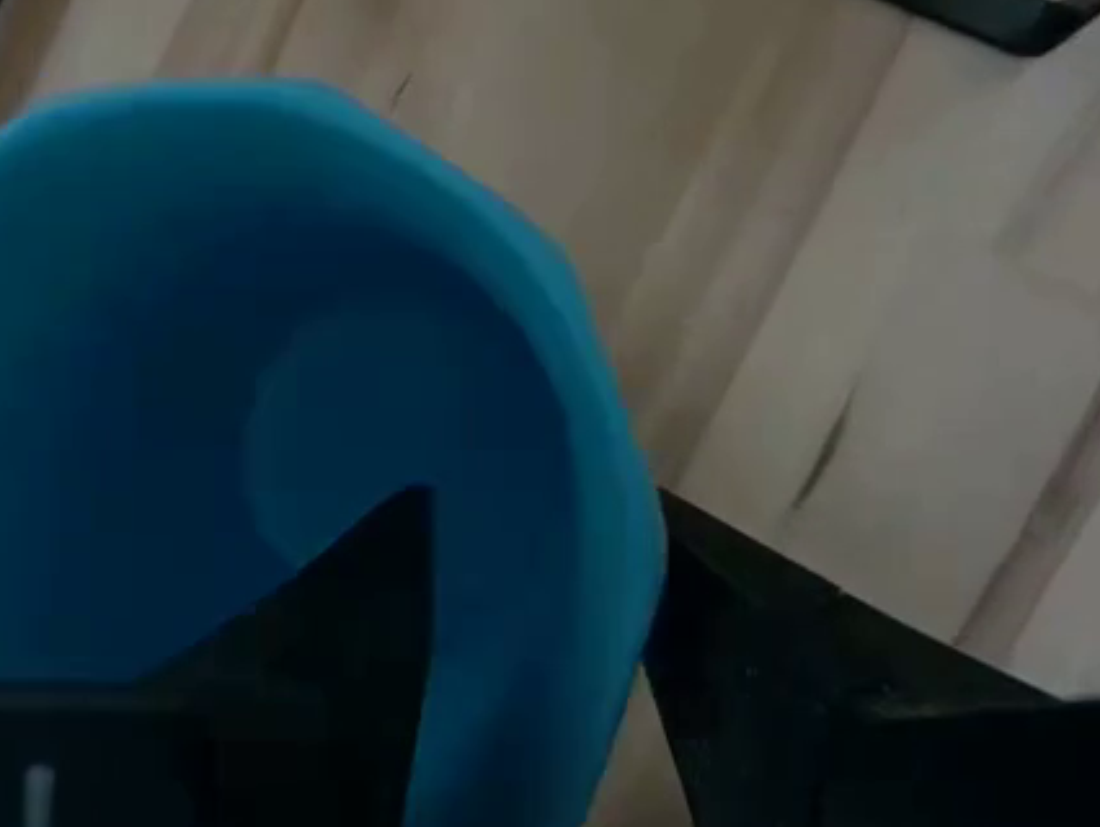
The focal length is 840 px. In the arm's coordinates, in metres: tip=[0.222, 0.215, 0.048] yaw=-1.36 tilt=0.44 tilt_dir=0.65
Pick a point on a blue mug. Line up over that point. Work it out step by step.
Blue mug: at (207, 324)
Going straight down, the gripper lands at: (576, 497)
Offset right in the picture ≈ -0.052 m
Offset up in the picture ≈ 0.030 m
Picture right, in the arm's axes = (cos(yaw), sin(yaw)) = (cos(-1.36), sin(-1.36)) = (0.209, -0.978)
Picture up, in the arm's axes = (-sin(yaw), cos(yaw)) = (0.978, 0.209)
Move = offset right * picture right + offset up * picture up = -0.052 * (0.209, -0.978) + 0.030 * (0.978, 0.209) = (0.018, 0.057) m
Target = tip + move = (0.222, 0.215) + (0.018, 0.057) = (0.240, 0.272) m
Distance to move = sqrt(0.018^2 + 0.057^2) = 0.060 m
Lined up before moving (within 0.02 m)? 0.060 >= 0.02, so no
